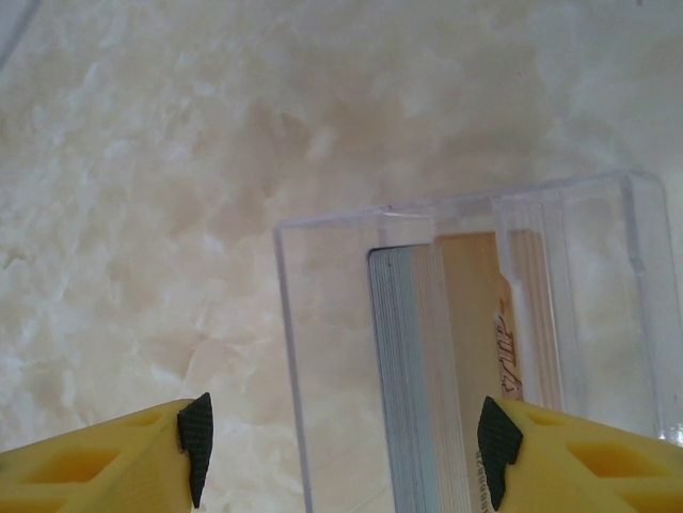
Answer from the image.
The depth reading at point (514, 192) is 6 inches.
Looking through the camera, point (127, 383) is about 10 inches away.
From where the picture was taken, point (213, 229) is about 9 inches away.
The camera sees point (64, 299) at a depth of 11 inches.
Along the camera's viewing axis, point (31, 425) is 12 inches out.
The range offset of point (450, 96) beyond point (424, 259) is 2 inches.
